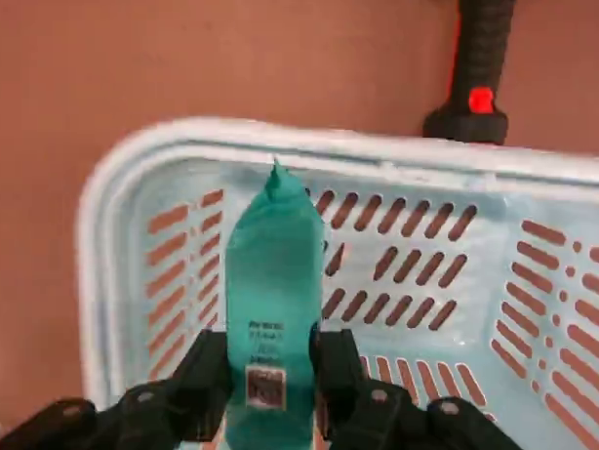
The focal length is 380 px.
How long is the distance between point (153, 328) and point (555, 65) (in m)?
0.370

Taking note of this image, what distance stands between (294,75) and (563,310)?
27.8 centimetres

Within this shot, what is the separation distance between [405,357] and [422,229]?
0.431 feet

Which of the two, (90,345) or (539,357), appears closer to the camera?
(90,345)

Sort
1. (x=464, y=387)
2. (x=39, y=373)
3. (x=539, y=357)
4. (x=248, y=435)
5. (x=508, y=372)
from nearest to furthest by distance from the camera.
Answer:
(x=248, y=435) < (x=539, y=357) < (x=508, y=372) < (x=464, y=387) < (x=39, y=373)

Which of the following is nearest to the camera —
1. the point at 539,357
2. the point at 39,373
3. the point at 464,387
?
the point at 539,357

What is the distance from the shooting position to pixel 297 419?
0.117 m

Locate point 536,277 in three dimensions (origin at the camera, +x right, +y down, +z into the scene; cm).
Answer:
(19.3, 4.3, 30.4)

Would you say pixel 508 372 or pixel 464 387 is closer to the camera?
pixel 508 372

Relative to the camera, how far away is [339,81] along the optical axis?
32.2cm

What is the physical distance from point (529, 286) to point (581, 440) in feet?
0.365

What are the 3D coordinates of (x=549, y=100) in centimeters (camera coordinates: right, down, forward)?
(21.4, -10.7, 31.9)

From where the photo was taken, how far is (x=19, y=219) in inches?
14.33

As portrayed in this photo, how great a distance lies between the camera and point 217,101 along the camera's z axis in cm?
32.9

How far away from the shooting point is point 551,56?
311mm

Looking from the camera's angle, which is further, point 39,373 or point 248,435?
point 39,373

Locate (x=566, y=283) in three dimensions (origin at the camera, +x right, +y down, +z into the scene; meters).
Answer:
(0.195, 0.043, 0.272)

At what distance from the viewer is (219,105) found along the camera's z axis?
0.330 m

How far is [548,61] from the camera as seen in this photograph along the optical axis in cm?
31.2

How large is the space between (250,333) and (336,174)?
8.5cm

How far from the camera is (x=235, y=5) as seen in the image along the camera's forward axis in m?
0.310

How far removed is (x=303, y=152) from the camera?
164 mm

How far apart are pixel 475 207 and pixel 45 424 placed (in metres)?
0.343
